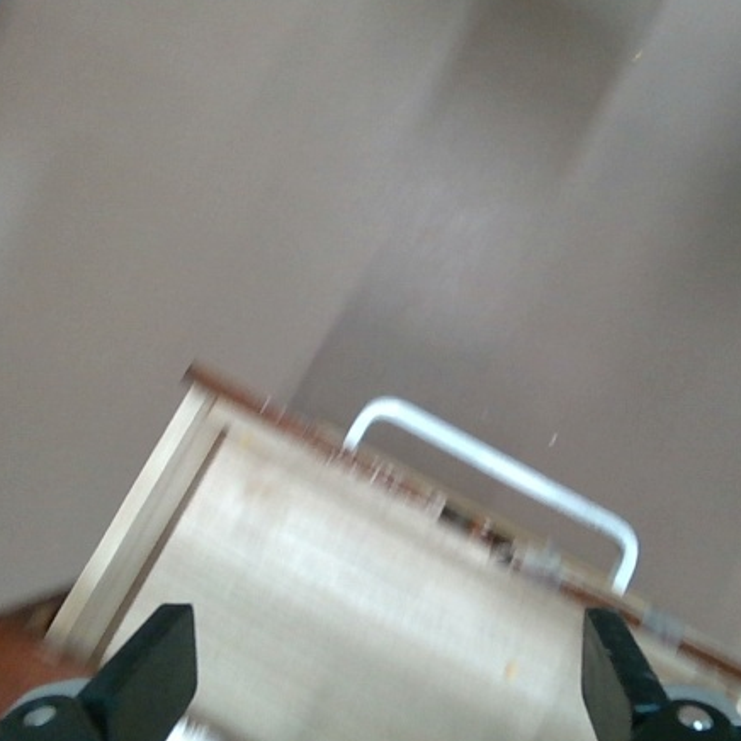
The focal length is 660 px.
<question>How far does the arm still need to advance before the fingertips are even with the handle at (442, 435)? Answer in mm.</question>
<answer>337 mm</answer>
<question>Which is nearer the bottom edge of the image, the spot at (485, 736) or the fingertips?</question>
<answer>the spot at (485, 736)</answer>
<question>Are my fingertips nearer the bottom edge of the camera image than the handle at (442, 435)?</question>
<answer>yes</answer>
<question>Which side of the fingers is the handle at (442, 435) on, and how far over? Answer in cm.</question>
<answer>2 cm right</answer>
